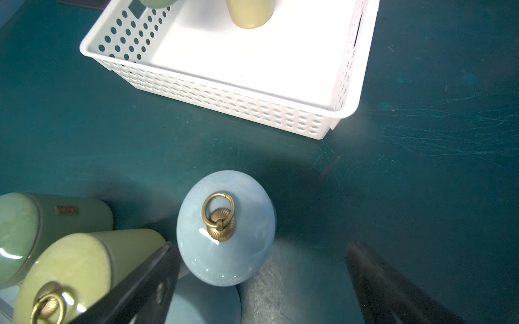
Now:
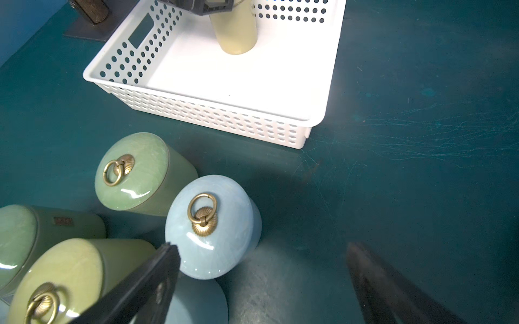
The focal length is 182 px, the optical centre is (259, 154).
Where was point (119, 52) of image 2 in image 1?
[119, 22]
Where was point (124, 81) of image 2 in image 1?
[126, 57]
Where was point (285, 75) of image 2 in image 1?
[305, 54]
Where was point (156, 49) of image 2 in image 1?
[160, 20]
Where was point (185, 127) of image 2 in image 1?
[194, 110]
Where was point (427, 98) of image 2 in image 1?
[468, 85]
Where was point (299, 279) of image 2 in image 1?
[316, 279]
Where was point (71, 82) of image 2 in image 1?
[69, 56]
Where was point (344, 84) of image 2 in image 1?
[372, 67]
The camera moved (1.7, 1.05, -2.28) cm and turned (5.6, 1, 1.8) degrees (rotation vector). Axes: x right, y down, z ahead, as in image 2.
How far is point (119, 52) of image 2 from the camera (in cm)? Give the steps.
In image 1: (119, 22)
Lens distortion: small, but non-square pixels can throw off triangulation
Depth ≈ 31.5 cm
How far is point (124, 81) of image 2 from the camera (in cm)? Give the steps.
In image 1: (126, 57)
Lens distortion: small, but non-square pixels can throw off triangulation
Depth ≈ 31.8 cm
